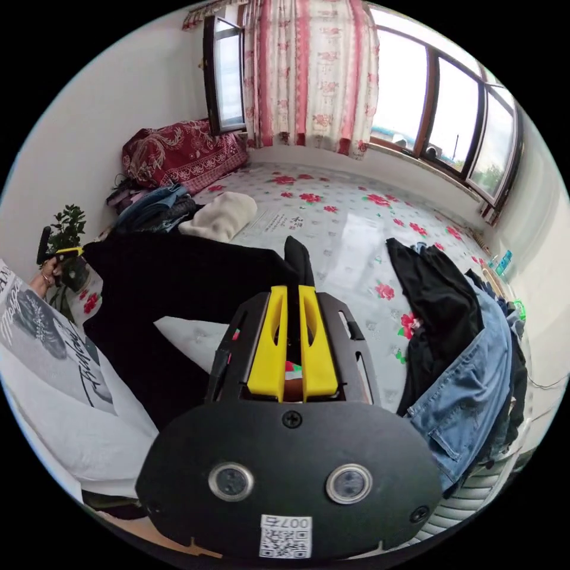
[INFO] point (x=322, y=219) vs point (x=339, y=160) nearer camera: point (x=322, y=219)
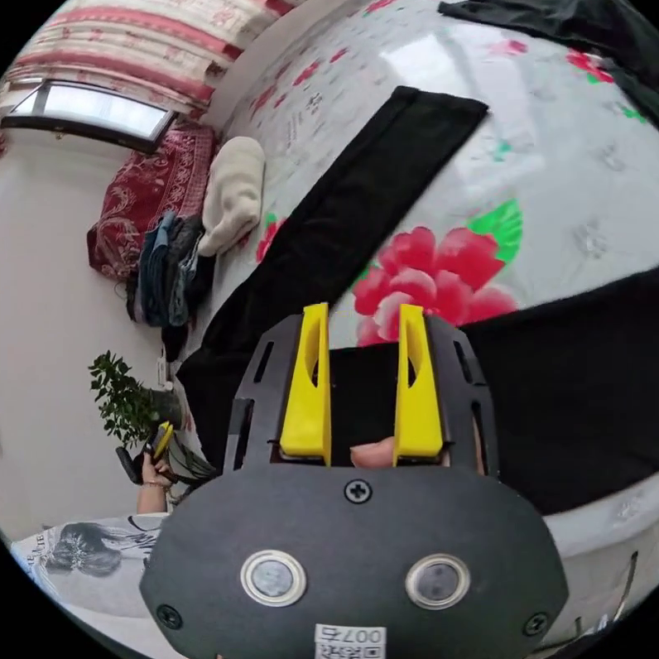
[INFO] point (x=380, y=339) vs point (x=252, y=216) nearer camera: point (x=380, y=339)
